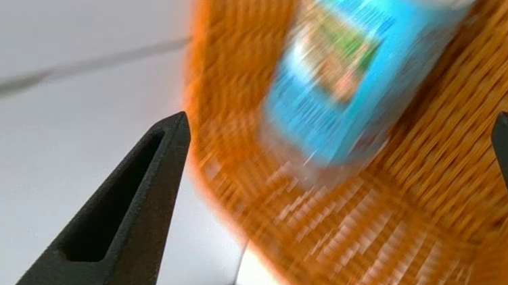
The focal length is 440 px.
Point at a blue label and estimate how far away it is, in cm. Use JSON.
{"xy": [371, 38], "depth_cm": 16.3}
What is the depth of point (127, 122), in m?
0.230
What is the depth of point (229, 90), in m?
0.232
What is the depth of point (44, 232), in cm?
23.9
